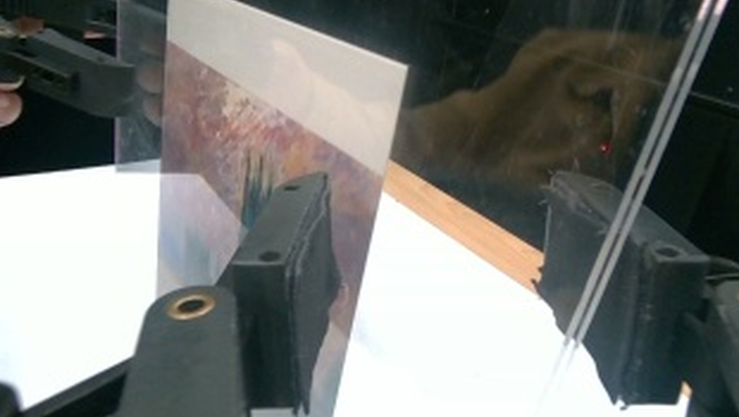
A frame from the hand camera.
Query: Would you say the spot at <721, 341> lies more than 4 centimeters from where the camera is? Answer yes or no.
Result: yes
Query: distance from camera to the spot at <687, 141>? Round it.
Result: 154 centimeters
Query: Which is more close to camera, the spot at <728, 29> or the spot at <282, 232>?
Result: the spot at <282, 232>
